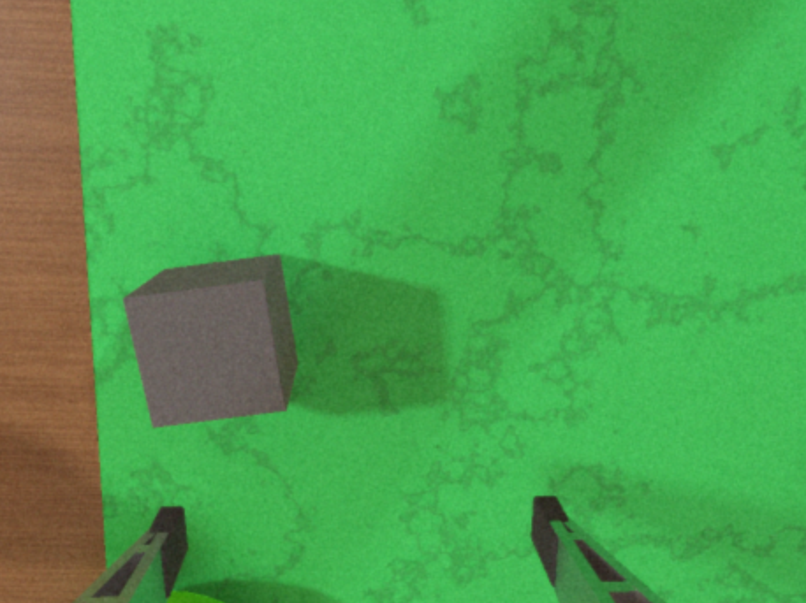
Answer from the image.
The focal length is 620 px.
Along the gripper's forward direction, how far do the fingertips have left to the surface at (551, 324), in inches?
approx. 3 inches
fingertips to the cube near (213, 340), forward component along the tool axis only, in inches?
approx. 2 inches
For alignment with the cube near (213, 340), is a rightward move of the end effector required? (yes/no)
no
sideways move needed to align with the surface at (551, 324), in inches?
right: 3 inches
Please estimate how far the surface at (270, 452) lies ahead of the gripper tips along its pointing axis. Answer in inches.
approx. 3 inches
